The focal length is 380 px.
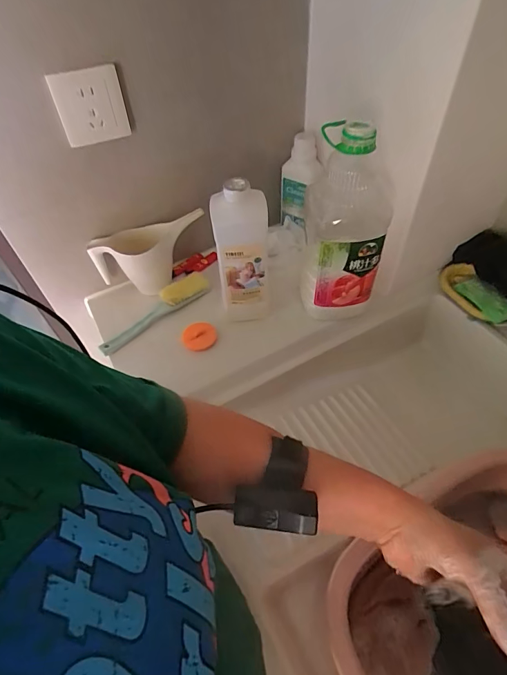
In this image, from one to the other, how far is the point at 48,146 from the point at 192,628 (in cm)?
58.4

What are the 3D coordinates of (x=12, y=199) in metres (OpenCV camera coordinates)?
(-0.347, -0.199, 0.554)

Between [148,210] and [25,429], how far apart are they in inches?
19.89

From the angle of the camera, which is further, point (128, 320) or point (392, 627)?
point (128, 320)

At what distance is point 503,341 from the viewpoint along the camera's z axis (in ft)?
2.085

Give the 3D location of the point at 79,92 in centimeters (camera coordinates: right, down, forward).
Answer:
(-22.3, -31.3, 49.2)

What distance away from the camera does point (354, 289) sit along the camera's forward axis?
0.587 metres

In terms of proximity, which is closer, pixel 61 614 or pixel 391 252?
pixel 61 614

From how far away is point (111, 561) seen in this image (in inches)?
7.73

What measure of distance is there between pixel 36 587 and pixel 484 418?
726 millimetres

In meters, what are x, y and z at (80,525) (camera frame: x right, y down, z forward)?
(-0.086, 0.094, 0.192)

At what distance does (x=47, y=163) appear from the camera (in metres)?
0.546

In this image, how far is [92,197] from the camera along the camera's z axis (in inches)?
23.88

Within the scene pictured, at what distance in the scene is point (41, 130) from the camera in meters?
0.510

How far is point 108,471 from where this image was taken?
0.232m

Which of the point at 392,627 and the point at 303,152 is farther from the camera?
the point at 303,152

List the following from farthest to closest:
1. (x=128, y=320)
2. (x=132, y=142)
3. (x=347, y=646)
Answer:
(x=128, y=320), (x=132, y=142), (x=347, y=646)

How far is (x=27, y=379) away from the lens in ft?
0.727

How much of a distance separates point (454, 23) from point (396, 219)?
0.759 feet

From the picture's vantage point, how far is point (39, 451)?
7.87 inches

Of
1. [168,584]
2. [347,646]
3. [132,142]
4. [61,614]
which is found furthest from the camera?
[132,142]

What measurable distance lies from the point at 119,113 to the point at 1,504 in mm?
529

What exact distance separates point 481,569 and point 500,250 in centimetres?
52.5
